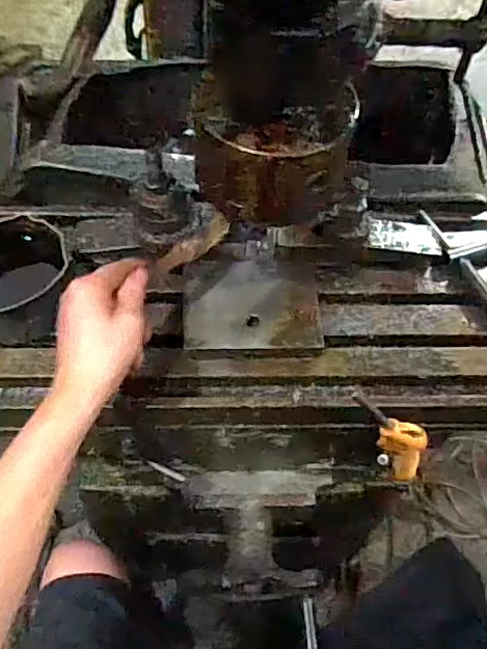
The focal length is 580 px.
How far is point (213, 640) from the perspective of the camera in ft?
1.98

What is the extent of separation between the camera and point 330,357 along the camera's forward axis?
54.7 centimetres

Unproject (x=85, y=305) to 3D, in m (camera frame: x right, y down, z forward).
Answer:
(-0.111, -0.012, 0.409)

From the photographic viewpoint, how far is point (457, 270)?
23.73 inches

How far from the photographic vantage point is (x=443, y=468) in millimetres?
1397

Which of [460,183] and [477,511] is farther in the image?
[477,511]

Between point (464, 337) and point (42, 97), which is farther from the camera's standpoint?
point (42, 97)

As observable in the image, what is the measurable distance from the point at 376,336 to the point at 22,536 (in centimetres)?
36.0

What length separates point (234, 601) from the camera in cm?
61.9

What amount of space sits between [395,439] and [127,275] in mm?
278

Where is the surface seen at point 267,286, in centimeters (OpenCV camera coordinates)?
(2.3, -3.6, 56.2)

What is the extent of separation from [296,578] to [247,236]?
35.3 centimetres

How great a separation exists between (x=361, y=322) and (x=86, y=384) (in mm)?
285

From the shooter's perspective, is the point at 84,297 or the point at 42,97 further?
the point at 42,97

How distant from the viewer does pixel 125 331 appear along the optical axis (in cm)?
41.8

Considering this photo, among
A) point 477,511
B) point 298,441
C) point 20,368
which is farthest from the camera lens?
point 477,511

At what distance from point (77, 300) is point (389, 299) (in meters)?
0.33

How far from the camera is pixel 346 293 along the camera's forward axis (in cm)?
59.4

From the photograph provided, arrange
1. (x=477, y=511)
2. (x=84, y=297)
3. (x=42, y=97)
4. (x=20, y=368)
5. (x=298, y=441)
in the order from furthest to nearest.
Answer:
1. (x=477, y=511)
2. (x=42, y=97)
3. (x=298, y=441)
4. (x=20, y=368)
5. (x=84, y=297)

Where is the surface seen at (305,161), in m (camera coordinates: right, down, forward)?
(0.044, -0.115, 0.422)

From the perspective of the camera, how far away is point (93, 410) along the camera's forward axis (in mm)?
401

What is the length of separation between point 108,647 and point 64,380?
36.0 centimetres

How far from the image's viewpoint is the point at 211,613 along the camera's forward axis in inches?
24.24
